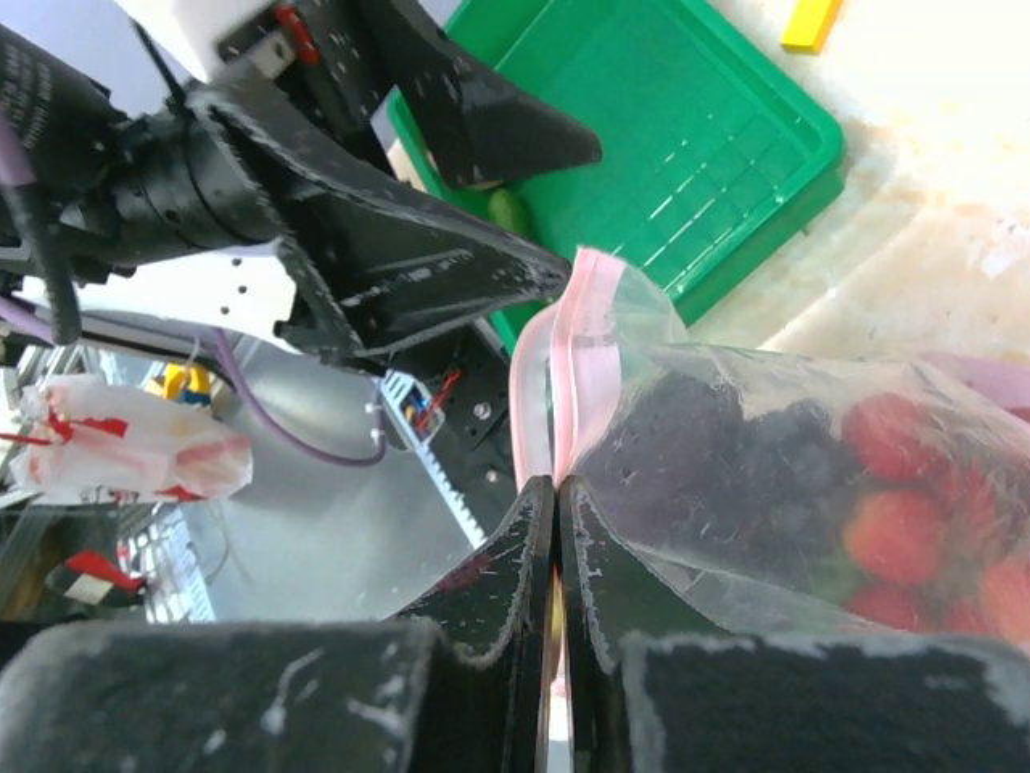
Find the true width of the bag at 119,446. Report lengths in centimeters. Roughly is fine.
11cm
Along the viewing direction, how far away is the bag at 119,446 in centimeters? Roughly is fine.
66cm
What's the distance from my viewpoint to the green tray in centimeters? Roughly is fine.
48cm
